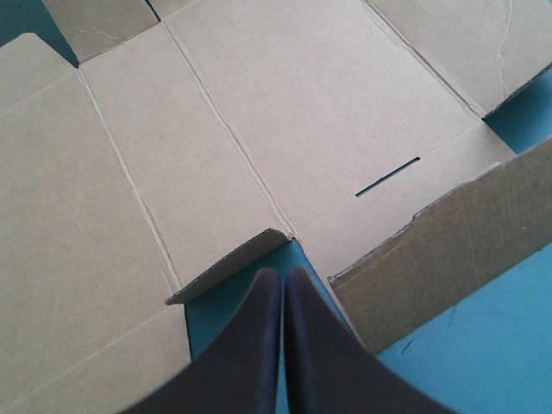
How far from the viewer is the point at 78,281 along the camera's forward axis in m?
0.359

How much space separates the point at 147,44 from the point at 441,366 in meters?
0.396

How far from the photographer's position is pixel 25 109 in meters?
0.440

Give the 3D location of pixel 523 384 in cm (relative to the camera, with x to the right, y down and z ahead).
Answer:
(16.0, 12.7, 27.6)

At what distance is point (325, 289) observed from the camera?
1.054ft

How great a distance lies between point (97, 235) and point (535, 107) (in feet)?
1.247

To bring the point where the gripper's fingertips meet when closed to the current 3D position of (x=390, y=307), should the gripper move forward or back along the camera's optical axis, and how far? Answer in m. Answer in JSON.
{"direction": "forward", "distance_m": 0.149}

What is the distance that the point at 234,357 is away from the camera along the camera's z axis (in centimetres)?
7.6

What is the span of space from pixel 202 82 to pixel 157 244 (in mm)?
163

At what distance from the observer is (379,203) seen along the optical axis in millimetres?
338

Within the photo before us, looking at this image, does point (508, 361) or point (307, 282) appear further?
point (508, 361)

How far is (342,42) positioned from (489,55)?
0.127m

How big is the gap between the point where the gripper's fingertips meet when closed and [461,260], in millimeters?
193

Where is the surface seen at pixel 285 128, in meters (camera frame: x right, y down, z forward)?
(0.009, -0.052, 0.379)

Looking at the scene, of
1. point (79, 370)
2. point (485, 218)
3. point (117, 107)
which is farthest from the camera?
point (117, 107)

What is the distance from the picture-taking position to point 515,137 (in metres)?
0.340

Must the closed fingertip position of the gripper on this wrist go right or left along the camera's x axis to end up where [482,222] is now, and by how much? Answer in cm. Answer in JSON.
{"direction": "right", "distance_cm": 12.5}

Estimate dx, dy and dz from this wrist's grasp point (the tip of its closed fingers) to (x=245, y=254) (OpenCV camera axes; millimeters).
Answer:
(-21, 12, 161)

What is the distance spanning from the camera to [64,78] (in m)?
0.447

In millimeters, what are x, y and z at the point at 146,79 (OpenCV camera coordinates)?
(-129, -107, 428)

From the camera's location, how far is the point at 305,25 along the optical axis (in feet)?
1.372

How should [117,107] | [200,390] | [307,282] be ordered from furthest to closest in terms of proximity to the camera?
[117,107] > [307,282] > [200,390]

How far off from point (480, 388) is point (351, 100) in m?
0.240

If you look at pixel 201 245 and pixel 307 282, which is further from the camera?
pixel 201 245

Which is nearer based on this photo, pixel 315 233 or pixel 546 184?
pixel 546 184

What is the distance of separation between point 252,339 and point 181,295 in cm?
19.8

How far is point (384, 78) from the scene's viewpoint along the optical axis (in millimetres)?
381
